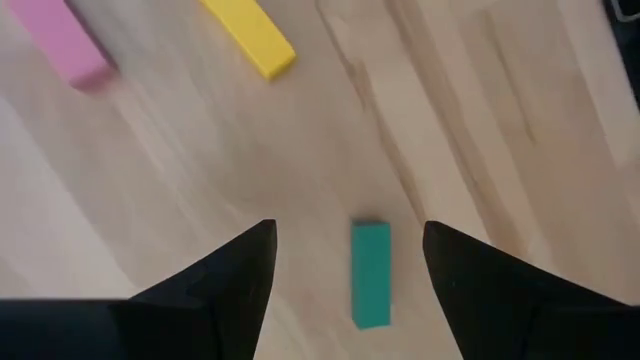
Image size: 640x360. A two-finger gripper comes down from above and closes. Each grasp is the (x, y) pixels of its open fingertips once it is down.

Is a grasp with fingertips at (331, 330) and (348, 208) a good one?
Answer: No

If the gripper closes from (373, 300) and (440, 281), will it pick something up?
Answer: No

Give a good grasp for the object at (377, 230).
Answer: [[336, 274], [397, 268]]

